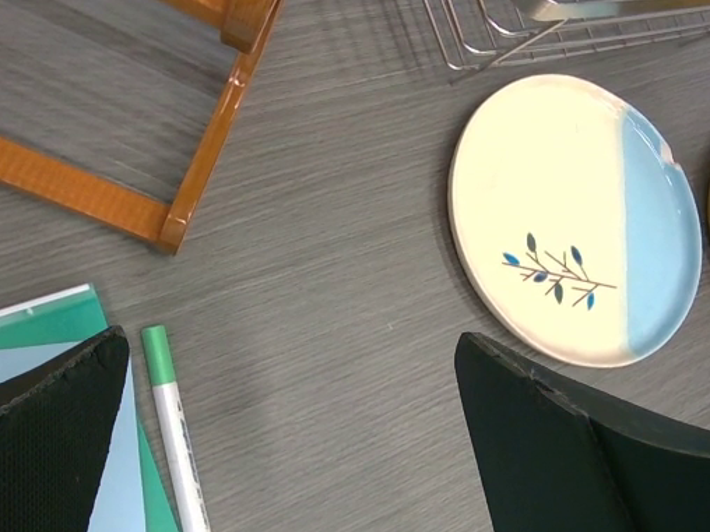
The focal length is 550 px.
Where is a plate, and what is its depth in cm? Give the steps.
Position in the image: (576, 215)
Edge pixels: (500, 89), (648, 354)
Apparent size = √((648 − 500)² + (354 − 89)²) = 304 px
True size ≈ 20.5 cm
Depth = focal length × true size ÷ apparent size = 550 × 20.5 ÷ 304 = 37.1 cm
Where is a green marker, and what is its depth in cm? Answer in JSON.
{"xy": [185, 479], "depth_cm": 27.3}
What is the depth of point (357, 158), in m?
0.347
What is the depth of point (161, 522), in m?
0.270
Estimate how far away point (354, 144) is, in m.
0.348
